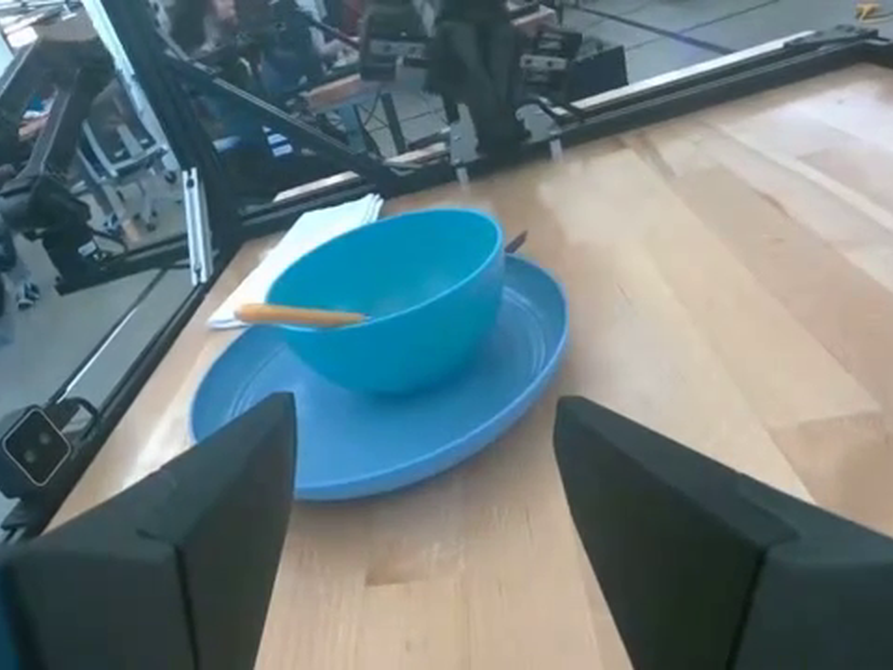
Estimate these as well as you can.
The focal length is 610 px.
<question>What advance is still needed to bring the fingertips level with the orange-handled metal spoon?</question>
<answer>15.7 cm.</answer>
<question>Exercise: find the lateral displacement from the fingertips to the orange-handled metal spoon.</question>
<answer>Left by 6.4 cm.</answer>
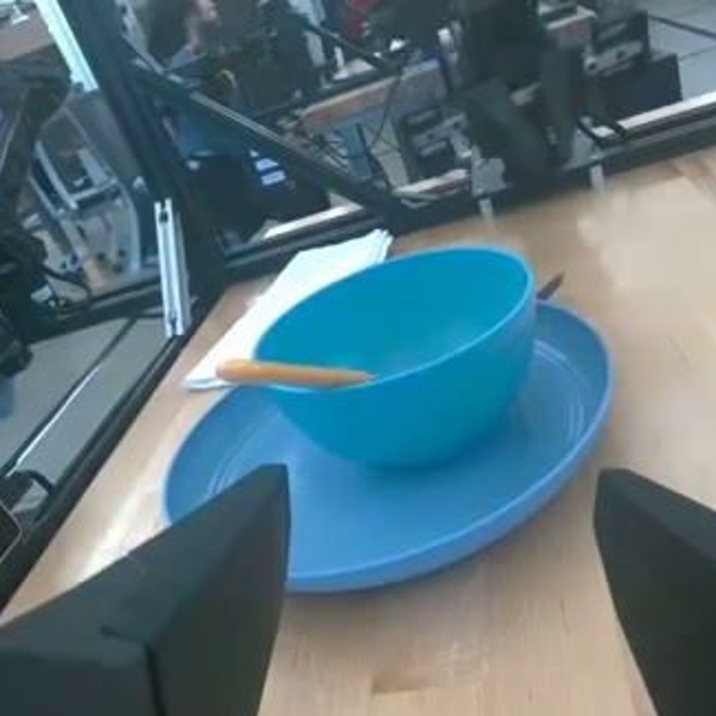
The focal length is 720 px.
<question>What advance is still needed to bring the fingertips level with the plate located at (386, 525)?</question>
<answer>20.7 cm.</answer>
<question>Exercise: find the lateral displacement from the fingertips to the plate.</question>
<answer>Left by 1.2 cm.</answer>
